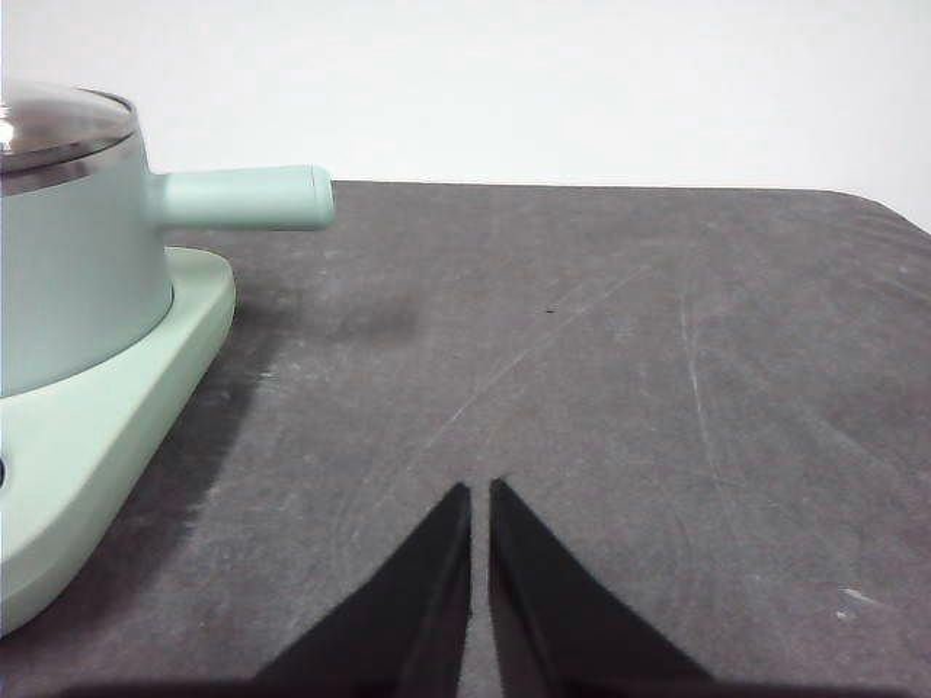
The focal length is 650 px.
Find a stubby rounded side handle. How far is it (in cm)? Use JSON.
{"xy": [266, 197], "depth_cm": 31.0}
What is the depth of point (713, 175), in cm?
70.7
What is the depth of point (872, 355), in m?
0.424
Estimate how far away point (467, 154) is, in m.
0.696
